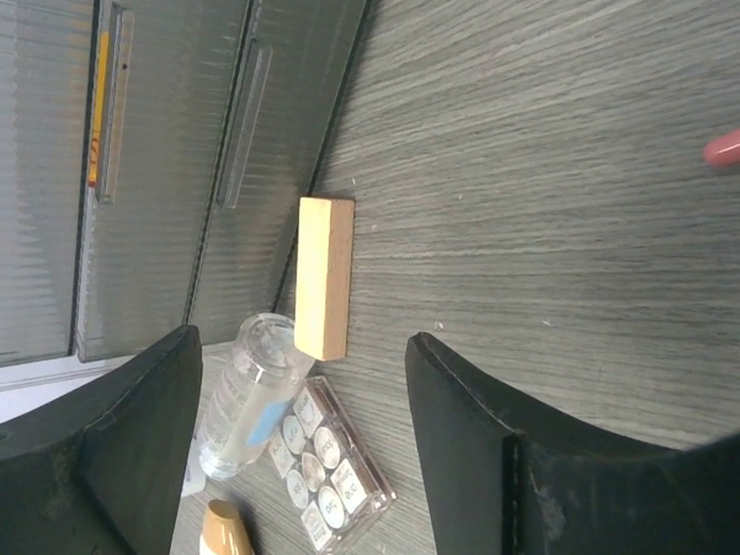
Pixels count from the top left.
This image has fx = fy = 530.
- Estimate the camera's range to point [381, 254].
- Depth: 23.4 cm.
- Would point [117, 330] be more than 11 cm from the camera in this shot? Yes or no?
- yes
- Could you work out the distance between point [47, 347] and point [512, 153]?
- Close to 20.5 cm.
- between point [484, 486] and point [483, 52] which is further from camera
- Point [483, 52] is farther.
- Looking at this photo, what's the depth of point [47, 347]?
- 21.8 cm.
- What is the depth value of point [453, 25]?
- It's about 19.8 cm away.
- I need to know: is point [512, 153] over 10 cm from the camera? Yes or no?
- yes
